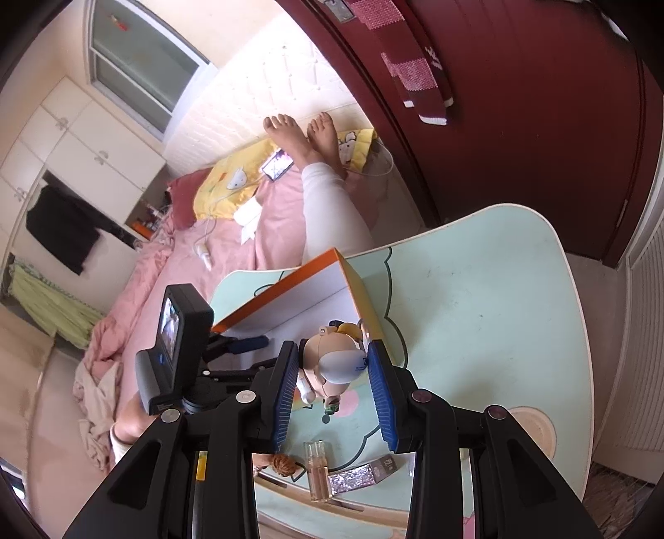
> Depth to pixel (467, 343), please. Answer in cm. A rough figure will do. Write numbers in words.
Twenty-one centimetres.
> Can you tell how far pixel (488, 242) is from the camera, in cm? A rough figure will do. Write numbers in words.
Twenty-five centimetres.
> Pixel (392, 423): more than 3.1 centimetres from the lens or not? (Y/N)
Y.
> What's the camera's distance to pixel (426, 268), in cm? A rough figure will do. Write numbers in words.
Twenty-seven centimetres.
